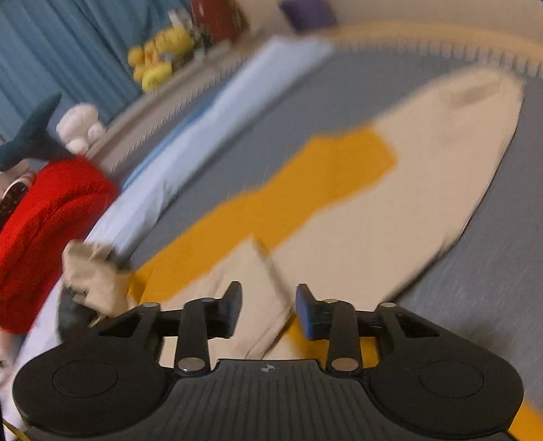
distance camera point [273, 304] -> 9.0 in
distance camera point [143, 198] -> 19.6 in
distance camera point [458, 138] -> 10.0 in
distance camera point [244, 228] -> 12.5 in
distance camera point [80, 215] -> 19.5 in
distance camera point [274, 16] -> 38.1 in
